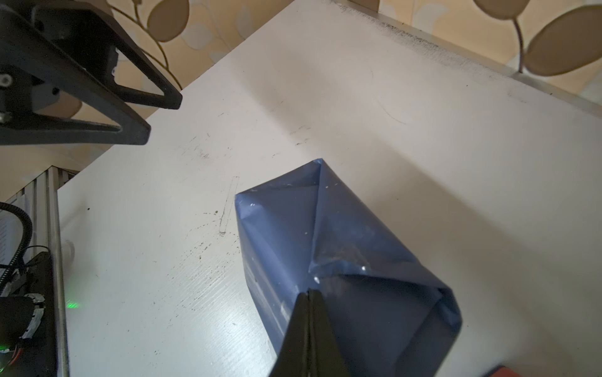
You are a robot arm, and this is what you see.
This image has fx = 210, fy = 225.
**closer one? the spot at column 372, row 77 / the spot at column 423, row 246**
spot at column 423, row 246

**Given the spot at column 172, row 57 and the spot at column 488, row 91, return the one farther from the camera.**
spot at column 172, row 57

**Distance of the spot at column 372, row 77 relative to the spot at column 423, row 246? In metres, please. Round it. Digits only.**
0.27

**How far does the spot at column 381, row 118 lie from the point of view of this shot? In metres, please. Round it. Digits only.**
0.33

